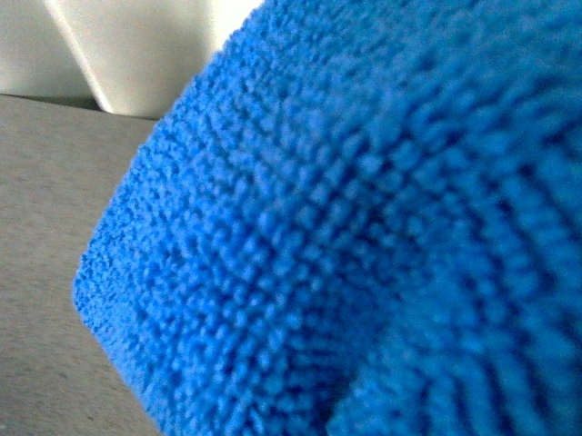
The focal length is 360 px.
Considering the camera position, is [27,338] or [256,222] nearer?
[256,222]

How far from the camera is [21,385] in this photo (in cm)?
33.6

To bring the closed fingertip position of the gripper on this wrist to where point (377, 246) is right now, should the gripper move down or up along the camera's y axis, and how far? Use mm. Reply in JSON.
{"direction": "up", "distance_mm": 19}

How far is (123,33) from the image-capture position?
316 mm

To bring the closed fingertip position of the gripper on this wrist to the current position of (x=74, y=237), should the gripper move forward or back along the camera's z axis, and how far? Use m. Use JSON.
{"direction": "forward", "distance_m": 0.291}

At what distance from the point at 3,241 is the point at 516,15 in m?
0.47

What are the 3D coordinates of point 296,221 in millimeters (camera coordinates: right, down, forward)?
(1, 0, 58)

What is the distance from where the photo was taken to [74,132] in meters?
0.43

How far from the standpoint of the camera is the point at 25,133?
425 millimetres

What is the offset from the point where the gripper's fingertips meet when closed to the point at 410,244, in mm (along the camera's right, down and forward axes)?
(10, -19, -45)

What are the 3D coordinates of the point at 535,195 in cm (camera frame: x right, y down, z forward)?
(3.0, -0.3, 4.5)

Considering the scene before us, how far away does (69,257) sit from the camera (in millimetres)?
384

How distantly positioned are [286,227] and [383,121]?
2.2 cm

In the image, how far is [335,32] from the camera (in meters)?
0.07

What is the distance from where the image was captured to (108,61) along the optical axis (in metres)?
0.34

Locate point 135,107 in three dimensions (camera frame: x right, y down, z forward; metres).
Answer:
(-0.184, -0.136, 0.425)

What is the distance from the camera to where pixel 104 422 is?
0.34 metres

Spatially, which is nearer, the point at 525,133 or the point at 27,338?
the point at 525,133

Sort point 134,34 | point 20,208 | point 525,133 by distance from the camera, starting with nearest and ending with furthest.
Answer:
point 525,133
point 134,34
point 20,208

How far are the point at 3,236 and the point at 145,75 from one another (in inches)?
9.00

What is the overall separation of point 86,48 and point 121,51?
29mm

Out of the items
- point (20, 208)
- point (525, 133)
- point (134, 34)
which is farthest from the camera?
point (20, 208)

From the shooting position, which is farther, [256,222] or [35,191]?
[35,191]

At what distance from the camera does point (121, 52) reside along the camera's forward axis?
337 millimetres

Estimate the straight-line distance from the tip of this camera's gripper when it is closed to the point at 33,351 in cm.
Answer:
37.1

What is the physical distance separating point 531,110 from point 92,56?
383 mm

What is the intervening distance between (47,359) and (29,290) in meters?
0.07
